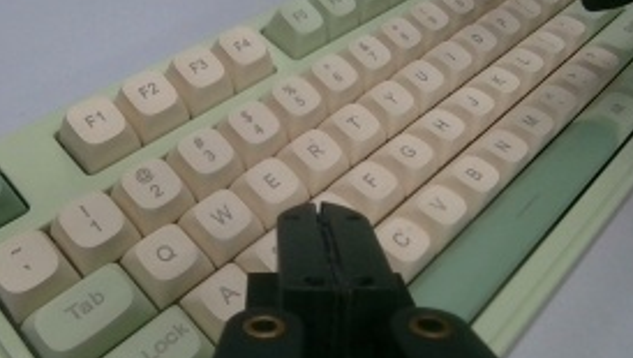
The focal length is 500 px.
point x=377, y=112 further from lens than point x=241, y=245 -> yep
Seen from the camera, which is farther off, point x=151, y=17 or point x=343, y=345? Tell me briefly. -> It's point x=151, y=17.
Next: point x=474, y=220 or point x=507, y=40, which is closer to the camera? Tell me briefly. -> Should be point x=474, y=220.
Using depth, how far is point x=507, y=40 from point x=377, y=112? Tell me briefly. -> Just about 7.8 cm.
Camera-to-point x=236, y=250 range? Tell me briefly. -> Maybe 13.4 cm.
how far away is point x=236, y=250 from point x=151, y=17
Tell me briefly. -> It's about 15.3 cm.
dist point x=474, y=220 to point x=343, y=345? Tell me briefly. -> Looks like 9.7 cm.
